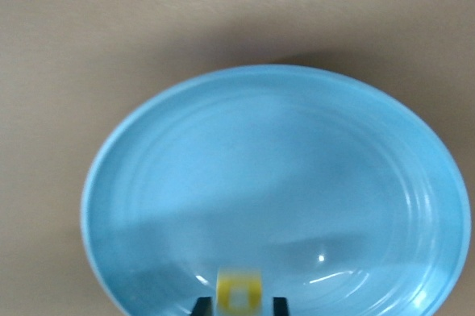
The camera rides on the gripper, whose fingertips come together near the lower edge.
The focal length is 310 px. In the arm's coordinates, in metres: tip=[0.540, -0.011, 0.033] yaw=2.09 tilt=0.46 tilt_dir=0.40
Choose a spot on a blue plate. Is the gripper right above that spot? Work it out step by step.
Blue plate: at (293, 173)
Spot straight below the gripper: (242, 302)
Error right in the image ≈ 0.026 m
Error up in the image ≈ 0.065 m
Image right, in the arm's axes = (cos(yaw), sin(yaw)) = (cos(2.09), sin(2.09)) = (-0.496, 0.868)
Image up, in the arm's axes = (-sin(yaw), cos(yaw)) = (-0.868, -0.496)
Move = error right × image right + error up × image up = 0.026 × (-0.496, 0.868) + 0.065 × (-0.868, -0.496) = (-0.069, -0.010) m
Target = tip + move = (0.540, -0.011) + (-0.069, -0.010) = (0.471, -0.021) m
Distance to move = √((-0.069)² + (-0.010)²) = 0.070 m
Lined up (within 0.02 m)? 0.070 ≥ 0.02, so no
